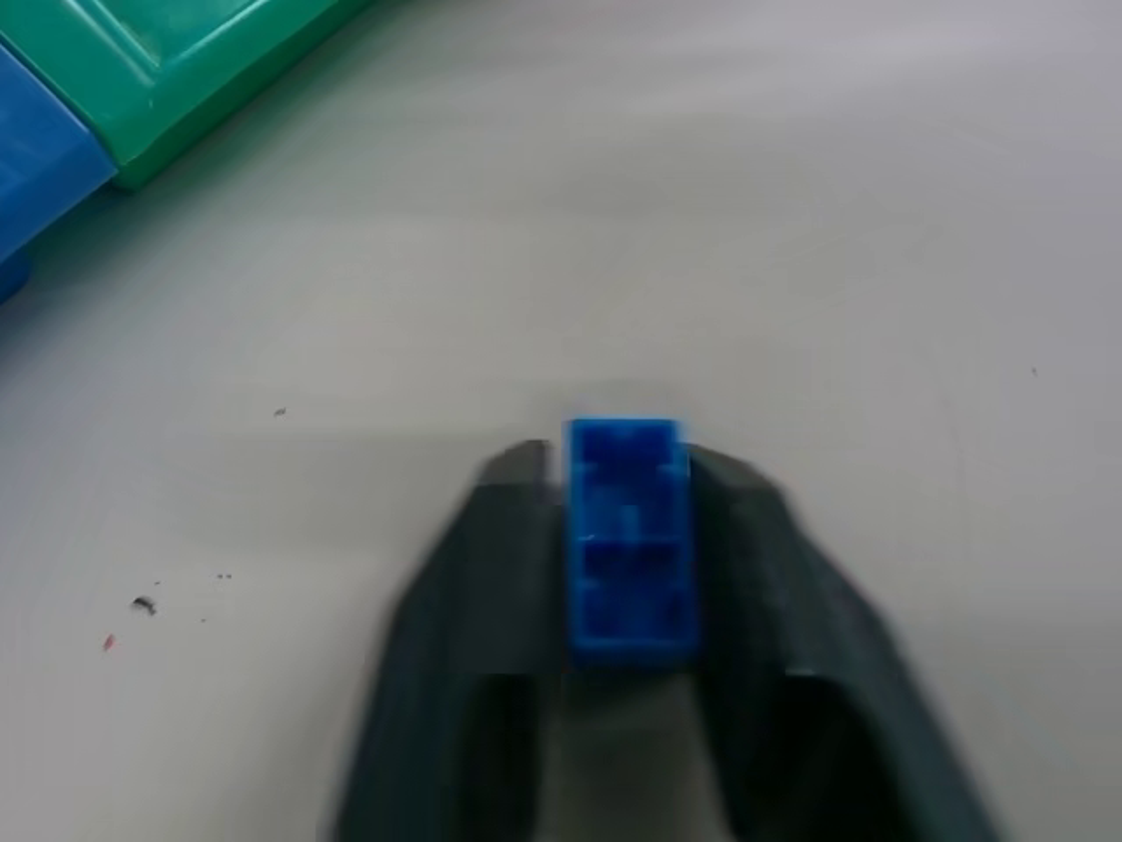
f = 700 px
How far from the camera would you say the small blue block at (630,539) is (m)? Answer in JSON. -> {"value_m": 0.084}
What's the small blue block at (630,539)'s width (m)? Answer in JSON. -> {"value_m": 0.015}
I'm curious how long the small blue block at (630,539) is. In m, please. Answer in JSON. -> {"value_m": 0.031}
